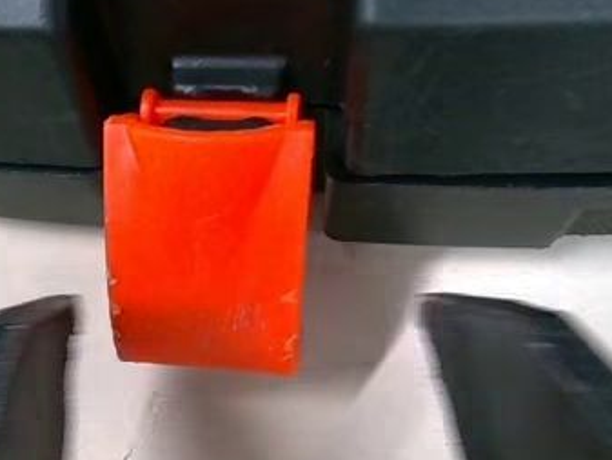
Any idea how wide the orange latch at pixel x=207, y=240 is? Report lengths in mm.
25 millimeters
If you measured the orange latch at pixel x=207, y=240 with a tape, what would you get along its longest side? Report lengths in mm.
38 millimeters
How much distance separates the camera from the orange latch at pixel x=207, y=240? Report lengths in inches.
3.5 inches
